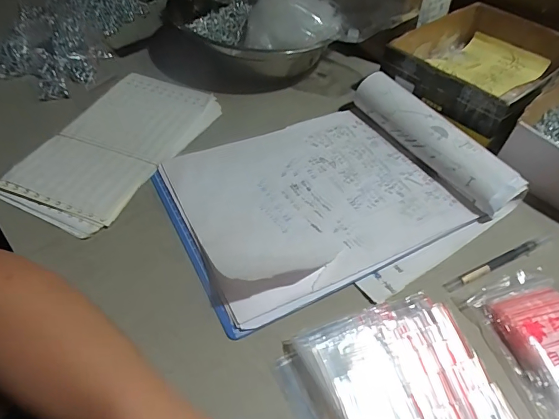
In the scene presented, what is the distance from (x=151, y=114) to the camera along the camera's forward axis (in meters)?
0.53

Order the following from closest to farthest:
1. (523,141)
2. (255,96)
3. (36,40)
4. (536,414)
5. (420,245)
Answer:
1. (536,414)
2. (420,245)
3. (523,141)
4. (255,96)
5. (36,40)

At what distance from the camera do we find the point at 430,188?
17.32 inches

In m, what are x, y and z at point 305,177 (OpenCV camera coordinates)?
(0.029, -0.035, 0.449)

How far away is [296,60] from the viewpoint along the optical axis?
0.56 metres

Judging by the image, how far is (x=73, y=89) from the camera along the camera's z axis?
598 millimetres

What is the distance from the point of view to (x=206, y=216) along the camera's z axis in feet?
1.33

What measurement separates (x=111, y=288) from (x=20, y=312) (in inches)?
3.54

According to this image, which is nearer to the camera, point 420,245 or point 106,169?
point 420,245

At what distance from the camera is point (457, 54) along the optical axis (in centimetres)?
63.7

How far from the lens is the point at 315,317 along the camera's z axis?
340mm

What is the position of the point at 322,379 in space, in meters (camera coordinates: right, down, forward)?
(0.032, 0.125, 0.299)

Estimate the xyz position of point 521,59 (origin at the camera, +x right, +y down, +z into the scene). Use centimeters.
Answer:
(37.3, -23.1, 62.8)

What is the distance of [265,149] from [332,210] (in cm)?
12.0

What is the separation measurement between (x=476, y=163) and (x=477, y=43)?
358 mm

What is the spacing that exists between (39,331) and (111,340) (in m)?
0.04

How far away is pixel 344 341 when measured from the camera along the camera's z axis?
0.32 m

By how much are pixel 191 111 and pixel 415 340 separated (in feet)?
1.27

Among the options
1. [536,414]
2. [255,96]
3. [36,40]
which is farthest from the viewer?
[36,40]

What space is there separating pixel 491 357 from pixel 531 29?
532 millimetres

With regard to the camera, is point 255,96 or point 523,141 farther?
point 255,96

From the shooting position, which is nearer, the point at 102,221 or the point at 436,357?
the point at 436,357

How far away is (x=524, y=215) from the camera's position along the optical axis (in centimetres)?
42.8
